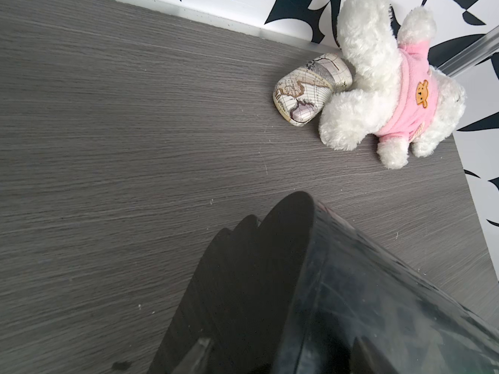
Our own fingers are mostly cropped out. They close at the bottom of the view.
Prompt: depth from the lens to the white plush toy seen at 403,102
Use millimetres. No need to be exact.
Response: It's roughly 385 mm from the lens.

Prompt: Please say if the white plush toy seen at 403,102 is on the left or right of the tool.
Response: Right, judging by the image.

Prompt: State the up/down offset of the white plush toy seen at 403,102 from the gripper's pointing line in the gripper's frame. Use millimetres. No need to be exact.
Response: Offset is 54 mm up.

